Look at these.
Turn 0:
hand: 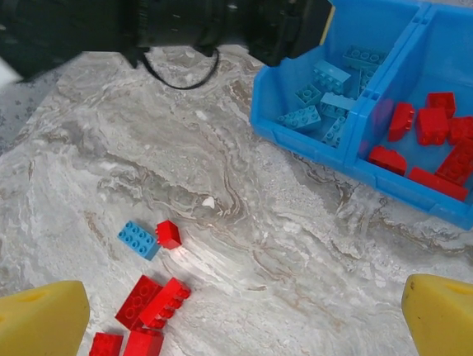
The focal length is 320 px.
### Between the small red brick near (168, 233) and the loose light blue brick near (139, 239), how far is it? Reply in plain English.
The loose light blue brick near (139, 239) and the small red brick near (168, 233) are 5.4cm apart.

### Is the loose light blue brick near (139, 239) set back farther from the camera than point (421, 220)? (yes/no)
yes

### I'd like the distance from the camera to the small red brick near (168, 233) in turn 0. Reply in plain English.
The z-distance from the camera to the small red brick near (168, 233) in turn 0 is 45.6cm.

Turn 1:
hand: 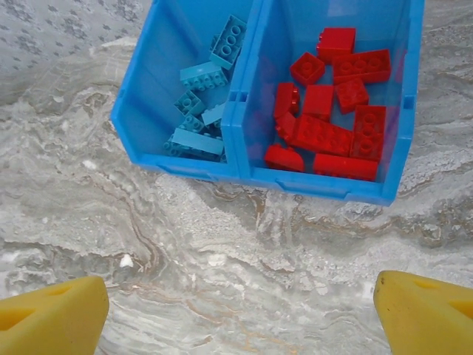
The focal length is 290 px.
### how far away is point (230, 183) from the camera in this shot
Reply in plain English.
From where the picture was taken, point (230, 183) is about 38.0cm away.

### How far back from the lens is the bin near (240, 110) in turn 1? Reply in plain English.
The camera sees the bin near (240, 110) in turn 1 at a depth of 27.4cm.

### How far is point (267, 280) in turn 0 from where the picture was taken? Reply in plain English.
In camera coordinates, point (267, 280) in turn 0 has a depth of 41.6cm.

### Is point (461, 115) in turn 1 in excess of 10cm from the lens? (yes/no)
yes

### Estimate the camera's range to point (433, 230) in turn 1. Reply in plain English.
Point (433, 230) in turn 1 lies at roughly 29.3cm from the camera.

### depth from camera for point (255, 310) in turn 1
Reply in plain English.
Point (255, 310) in turn 1 has a depth from the camera of 32.3cm.

